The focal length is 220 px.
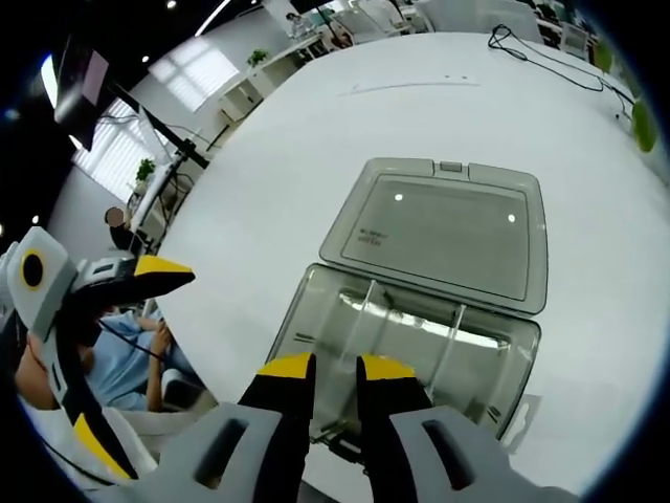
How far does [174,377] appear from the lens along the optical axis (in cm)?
55.2

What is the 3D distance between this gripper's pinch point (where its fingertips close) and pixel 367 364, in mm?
34

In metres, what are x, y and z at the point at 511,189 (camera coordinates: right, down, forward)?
(0.142, -0.055, 0.131)

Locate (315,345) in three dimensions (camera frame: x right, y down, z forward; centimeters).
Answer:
(-1.7, 7.6, 17.9)

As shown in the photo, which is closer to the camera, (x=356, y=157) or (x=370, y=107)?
(x=356, y=157)

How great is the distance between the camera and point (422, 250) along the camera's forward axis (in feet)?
0.48

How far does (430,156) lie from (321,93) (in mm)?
393

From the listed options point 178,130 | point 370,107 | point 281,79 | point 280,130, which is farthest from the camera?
point 178,130

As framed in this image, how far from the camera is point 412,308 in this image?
0.508 ft

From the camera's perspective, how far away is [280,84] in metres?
2.75

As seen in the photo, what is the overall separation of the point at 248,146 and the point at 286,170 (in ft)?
0.82

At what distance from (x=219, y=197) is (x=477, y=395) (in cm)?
52.0

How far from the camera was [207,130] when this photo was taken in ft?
11.68

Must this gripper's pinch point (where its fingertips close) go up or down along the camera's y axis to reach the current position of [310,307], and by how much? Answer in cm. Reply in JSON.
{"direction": "up", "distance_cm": 2.3}

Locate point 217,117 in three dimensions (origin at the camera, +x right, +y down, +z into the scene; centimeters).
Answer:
(-255.1, -299.5, 359.2)

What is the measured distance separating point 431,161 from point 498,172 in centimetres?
6.1

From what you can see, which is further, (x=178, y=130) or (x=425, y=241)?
(x=178, y=130)

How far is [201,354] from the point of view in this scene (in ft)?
0.82

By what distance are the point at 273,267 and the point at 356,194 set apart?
0.411ft

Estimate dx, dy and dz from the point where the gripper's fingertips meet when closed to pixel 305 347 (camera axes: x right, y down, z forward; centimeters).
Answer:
(-2.9, 1.3, 4.6)

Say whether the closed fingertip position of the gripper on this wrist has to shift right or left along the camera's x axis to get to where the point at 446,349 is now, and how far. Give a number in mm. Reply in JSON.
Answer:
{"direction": "right", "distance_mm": 75}

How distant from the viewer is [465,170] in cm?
15.4

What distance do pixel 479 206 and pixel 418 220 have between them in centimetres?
5.2

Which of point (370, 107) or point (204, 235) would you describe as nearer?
point (370, 107)

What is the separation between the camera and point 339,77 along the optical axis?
46.0cm

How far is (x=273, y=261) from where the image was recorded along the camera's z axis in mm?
251

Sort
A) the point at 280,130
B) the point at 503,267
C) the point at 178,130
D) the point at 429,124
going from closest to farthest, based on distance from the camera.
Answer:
the point at 503,267
the point at 429,124
the point at 280,130
the point at 178,130
